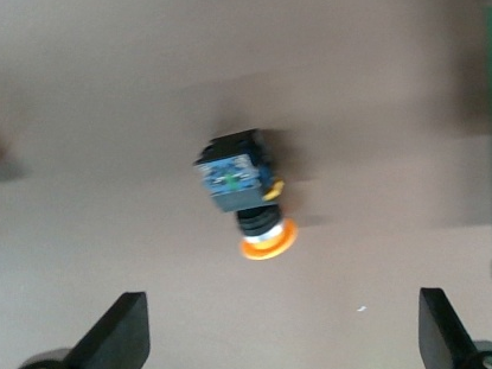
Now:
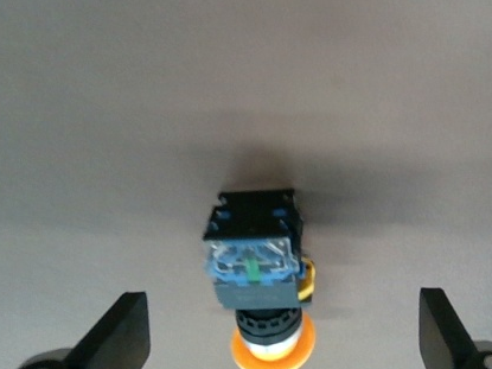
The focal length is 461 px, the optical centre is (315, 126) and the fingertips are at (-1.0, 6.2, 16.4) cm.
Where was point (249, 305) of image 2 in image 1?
[236, 207]
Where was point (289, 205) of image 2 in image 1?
[252, 138]
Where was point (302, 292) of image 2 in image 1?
[269, 194]
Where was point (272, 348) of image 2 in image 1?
[262, 237]
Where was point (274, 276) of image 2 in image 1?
[245, 183]
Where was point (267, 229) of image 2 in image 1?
[233, 151]
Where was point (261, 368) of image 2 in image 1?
[258, 253]
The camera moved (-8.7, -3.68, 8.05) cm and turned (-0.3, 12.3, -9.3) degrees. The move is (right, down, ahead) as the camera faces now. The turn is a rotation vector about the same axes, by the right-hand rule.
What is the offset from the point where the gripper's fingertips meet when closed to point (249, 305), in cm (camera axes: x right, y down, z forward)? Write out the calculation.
Same point in image 1: (236, 207)
Lens distortion: small
Without the rotation = (236, 207) rotated by (0.3, -12.3, 9.3) degrees = (116, 187)
Shift in x = 116 − 249 = -133 px
Pixels from centre = 116 − 315 = -199 px
Depth = (focal length × move right − pixels from centre × move ahead) ÷ shift = (461 × (-8.7) − (-199) × 8.05) ÷ (-133) = (-4010.7 − (-1601.95)) ÷ (-133) = -2408.75 ÷ (-133) = 18.1 cm
Right of the camera = (x − centre x) × depth ÷ focal length = (249 − 315) × 18.1 ÷ 461 = -2.6 cm
Down from the camera = (y − centre y) × depth ÷ focal length = (305 − 126) × 18.1 ÷ 461 = 7.0 cm
Offset = (right, down, depth) − fingertips = (-2.6, 7.0, 18.1) − (-1.0, 6.2, 16.4) = (-1.6, 0.8, 1.7) cm
Between the fingers? no
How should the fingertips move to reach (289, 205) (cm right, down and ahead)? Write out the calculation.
Same point in image 1: (252, 138)
Lens distortion: small
Without the rotation = (252, 138) rotated by (0.3, -12.3, 9.3) degrees = (146, 117)
Shift in x = 146 − 289 = -143 px
Pixels from centre = 146 − 315 = -169 px
Depth = (focal length × move right − pixels from centre × move ahead) ÷ shift = (461 × (-8.7) − (-169) × 8.05) ÷ (-143) = (-4010.7 − (-1360.45)) ÷ (-143) = -2650.25 ÷ (-143) = 18.5 cm
Right of the camera = (x − centre x) × depth ÷ focal length = (289 − 315) × 18.5 ÷ 461 = -1.0 cm
Down from the camera = (y − centre y) × depth ÷ focal length = (205 − 126) × 18.5 ÷ 461 = 3.2 cm
Offset = (right, down, depth) − fingertips = (-1.0, 3.2, 18.5) − (-1.0, 6.2, 16.4) = (0.0, -3.0, 2.1) cm
Between the fingers? no
